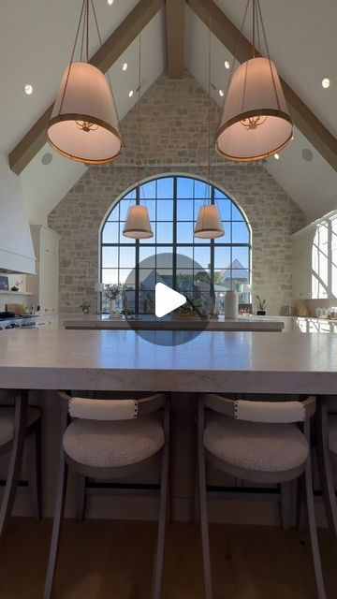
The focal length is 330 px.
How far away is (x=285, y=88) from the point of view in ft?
16.2

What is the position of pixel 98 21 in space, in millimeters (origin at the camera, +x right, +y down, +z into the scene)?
(-981, -3903, 4582)

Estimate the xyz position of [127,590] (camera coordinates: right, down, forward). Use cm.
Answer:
(-16, 112, 125)

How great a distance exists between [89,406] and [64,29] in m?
5.20

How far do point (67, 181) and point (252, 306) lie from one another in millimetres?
5348

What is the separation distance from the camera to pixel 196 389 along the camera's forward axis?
3.71ft

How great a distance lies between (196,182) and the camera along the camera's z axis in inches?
328

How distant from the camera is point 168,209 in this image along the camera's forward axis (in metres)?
8.34

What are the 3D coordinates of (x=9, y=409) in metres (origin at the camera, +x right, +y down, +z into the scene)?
(-0.69, 0.48, 1.43)

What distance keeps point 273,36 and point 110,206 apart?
4886 mm

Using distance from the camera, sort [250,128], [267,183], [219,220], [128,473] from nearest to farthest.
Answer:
1. [128,473]
2. [250,128]
3. [219,220]
4. [267,183]

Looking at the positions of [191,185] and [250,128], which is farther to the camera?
[191,185]

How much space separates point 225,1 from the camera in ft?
15.0

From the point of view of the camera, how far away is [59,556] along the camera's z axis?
1.40m

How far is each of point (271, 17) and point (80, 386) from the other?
204 inches

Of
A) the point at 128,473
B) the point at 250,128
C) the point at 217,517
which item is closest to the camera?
the point at 128,473

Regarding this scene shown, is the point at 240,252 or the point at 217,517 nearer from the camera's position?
the point at 217,517

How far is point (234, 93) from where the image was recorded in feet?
5.78

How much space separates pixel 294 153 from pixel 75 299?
19.1ft

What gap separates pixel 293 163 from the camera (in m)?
6.59

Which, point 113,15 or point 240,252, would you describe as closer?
point 113,15

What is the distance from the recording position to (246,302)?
8.05m

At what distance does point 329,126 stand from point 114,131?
4.43m
